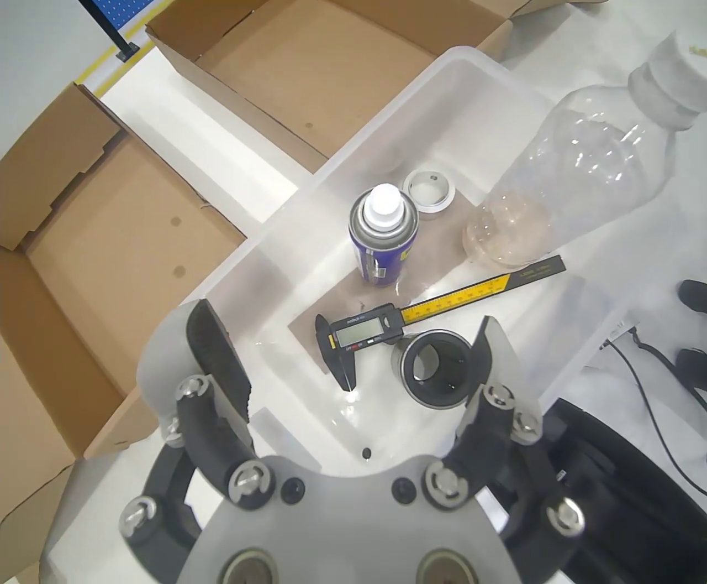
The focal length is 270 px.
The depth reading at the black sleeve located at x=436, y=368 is 23.3cm.
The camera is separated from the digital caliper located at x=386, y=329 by 22.9cm.
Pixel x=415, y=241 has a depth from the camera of 25.7cm.
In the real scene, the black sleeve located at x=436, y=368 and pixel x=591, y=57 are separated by 40.8cm, point to point.
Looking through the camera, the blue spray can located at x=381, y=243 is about 15.9cm away.
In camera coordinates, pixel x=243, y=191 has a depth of 28.4cm.
